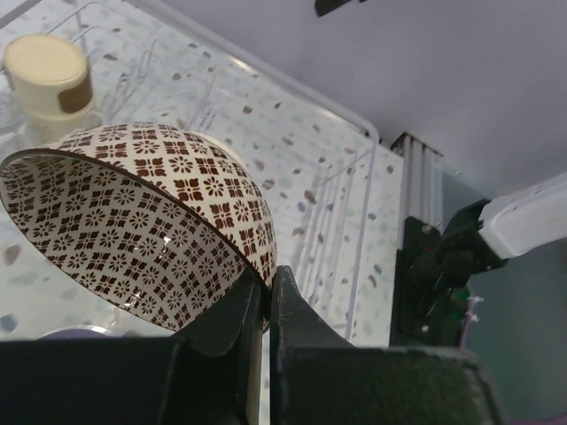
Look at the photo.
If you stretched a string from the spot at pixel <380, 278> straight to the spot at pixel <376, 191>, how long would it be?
16.6 centimeters or so.
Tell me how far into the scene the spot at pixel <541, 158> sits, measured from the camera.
That's 64.9 centimeters.
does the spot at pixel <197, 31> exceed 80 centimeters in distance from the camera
no
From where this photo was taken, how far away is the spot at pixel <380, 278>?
Approximately 52.1 centimeters.
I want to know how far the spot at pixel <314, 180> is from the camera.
Somewhere near 56.0 centimeters.
